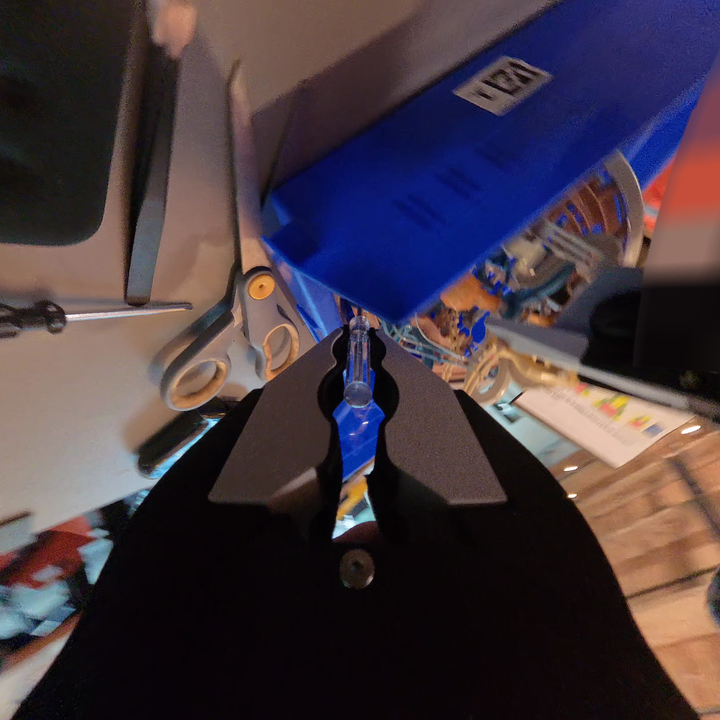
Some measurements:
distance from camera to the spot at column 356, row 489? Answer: approximately 253.6 centimetres
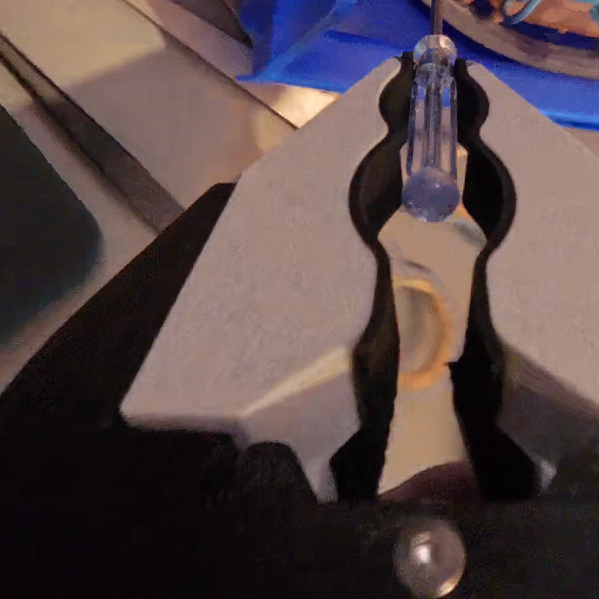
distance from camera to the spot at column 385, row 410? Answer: approximately 26.5 centimetres
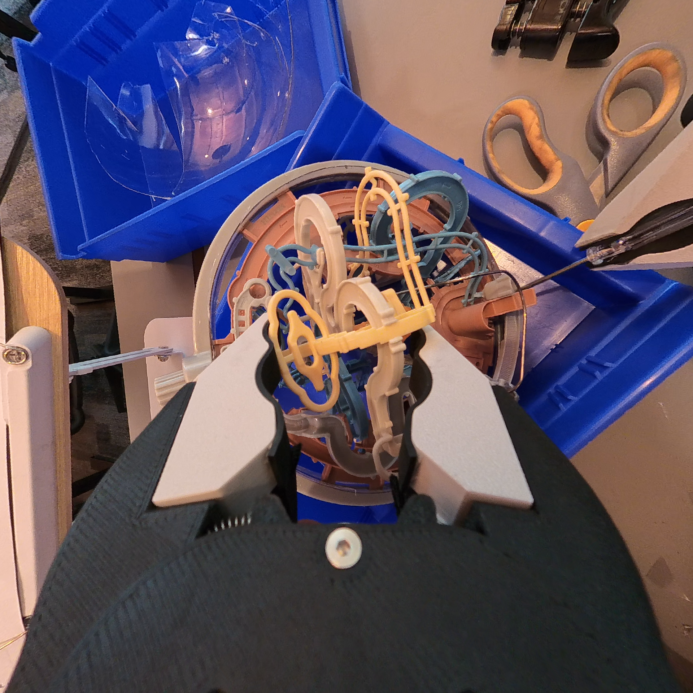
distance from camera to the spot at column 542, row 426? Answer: approximately 16.0 centimetres
